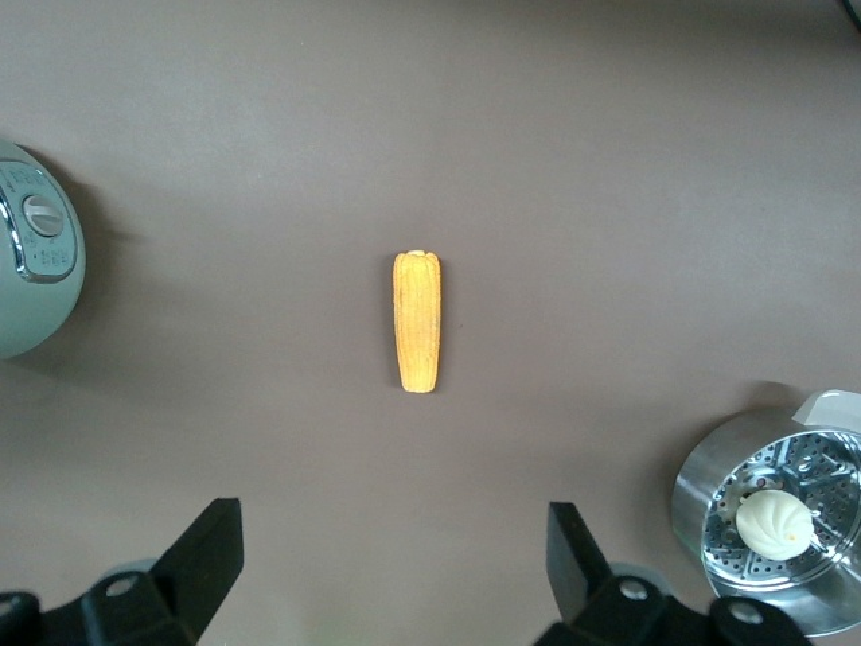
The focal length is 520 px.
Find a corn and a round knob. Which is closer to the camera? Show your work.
Corn: pixel (417, 268), depth ~ 54.8 cm
Round knob: pixel (43, 216), depth ~ 49.5 cm
Depths: 49.5 < 54.8
Answer: round knob
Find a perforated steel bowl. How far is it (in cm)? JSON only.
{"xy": [826, 450], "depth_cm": 60.8}
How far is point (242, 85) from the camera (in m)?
0.558
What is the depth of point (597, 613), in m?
0.100
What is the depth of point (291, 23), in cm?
54.8
